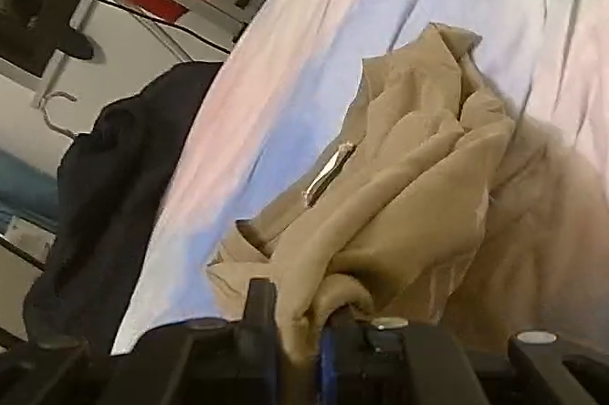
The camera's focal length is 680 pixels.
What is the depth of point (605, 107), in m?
0.30
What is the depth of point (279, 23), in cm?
80.3
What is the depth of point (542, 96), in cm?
34.5
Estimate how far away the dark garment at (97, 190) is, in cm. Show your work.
Actual size: about 13.4 cm
Opposite edges: (58, 176), (156, 213)
Apparent size = sqrt((156 - 58)^2 + (213 - 176)^2) = 105 px
Depth = focal length * actual size / apparent size = 680 * 13.4 / 105 = 86.8 cm
